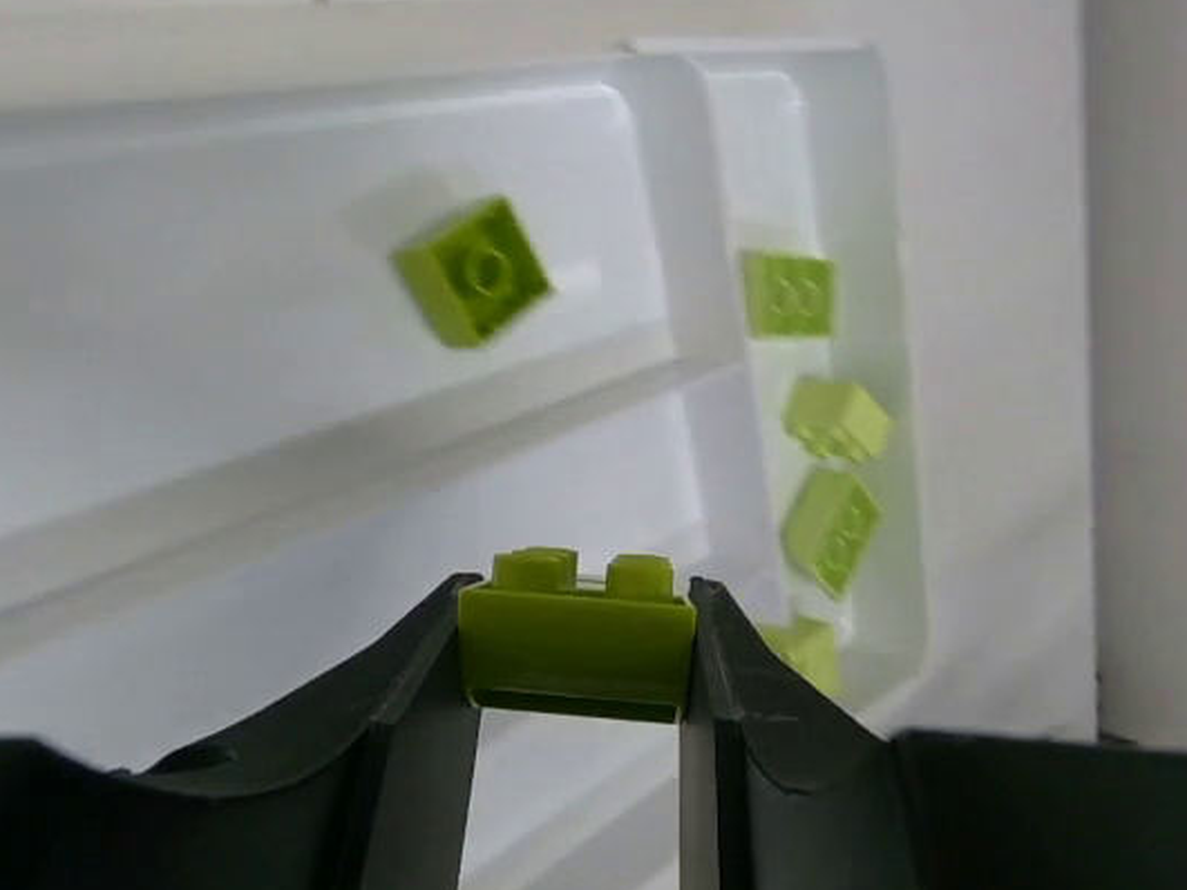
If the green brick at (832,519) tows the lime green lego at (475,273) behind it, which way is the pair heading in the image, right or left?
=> Right.
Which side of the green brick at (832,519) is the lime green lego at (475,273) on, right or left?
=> Left.
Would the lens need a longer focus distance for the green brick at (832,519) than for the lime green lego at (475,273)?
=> Yes.
